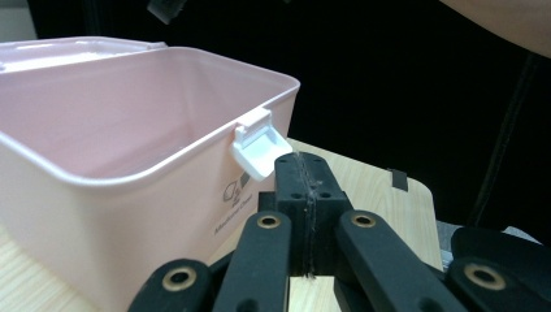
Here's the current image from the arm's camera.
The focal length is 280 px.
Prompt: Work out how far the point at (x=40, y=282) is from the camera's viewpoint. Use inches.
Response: 7.9 inches

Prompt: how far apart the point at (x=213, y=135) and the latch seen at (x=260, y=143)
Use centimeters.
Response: 4.6 centimeters

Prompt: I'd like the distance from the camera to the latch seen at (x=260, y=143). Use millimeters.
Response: 200 millimeters

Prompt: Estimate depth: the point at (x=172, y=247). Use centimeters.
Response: 17.1 centimeters

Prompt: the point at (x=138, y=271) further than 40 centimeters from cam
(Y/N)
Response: N

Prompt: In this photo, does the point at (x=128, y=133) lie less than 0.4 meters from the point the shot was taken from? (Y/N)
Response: Y

